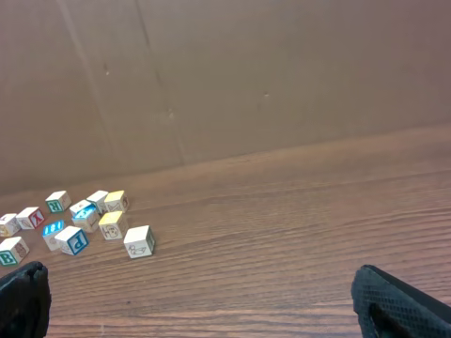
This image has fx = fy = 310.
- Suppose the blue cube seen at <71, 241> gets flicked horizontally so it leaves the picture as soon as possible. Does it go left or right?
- left
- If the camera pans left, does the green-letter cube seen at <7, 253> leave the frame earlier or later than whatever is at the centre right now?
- later
